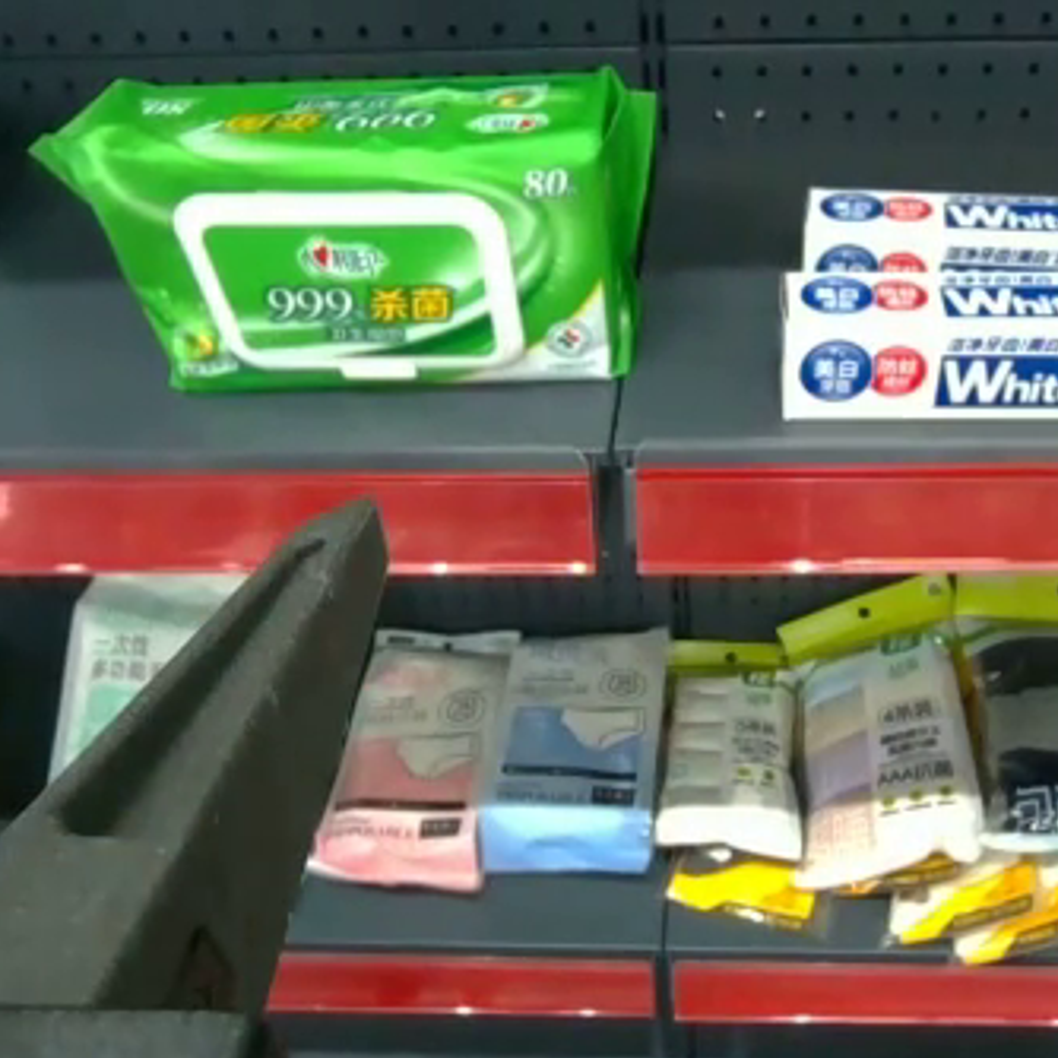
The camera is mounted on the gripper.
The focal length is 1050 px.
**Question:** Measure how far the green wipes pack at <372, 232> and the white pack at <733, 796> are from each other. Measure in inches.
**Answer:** 18.6

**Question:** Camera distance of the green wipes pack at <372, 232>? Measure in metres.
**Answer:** 0.356

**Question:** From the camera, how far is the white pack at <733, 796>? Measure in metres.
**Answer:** 0.717

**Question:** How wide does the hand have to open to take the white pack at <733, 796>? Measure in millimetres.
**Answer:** 88

